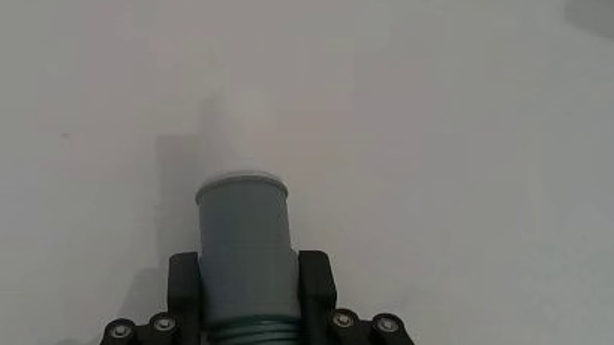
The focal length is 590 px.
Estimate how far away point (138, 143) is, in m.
0.184
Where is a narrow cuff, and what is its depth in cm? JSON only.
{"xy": [244, 240], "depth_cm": 15.3}
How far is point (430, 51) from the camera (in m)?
0.207
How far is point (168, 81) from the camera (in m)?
0.194
